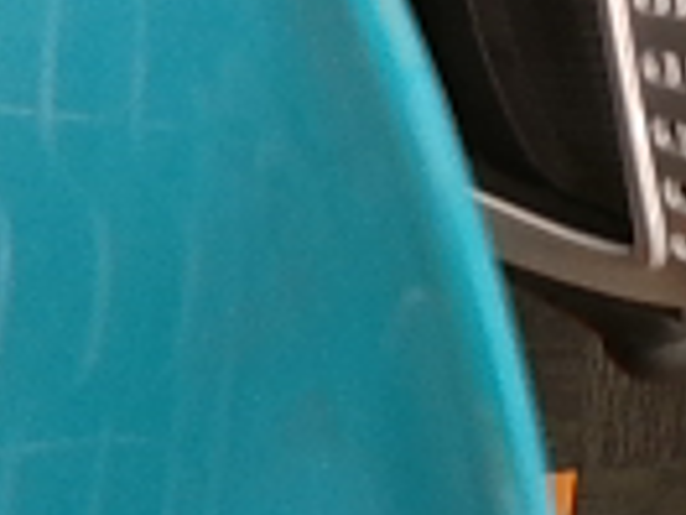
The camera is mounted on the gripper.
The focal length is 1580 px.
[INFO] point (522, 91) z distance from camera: 0.969 meters
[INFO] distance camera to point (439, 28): 0.960 meters
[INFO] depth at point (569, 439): 1.715 meters
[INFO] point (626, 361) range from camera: 0.984 meters
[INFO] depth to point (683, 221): 0.861 meters
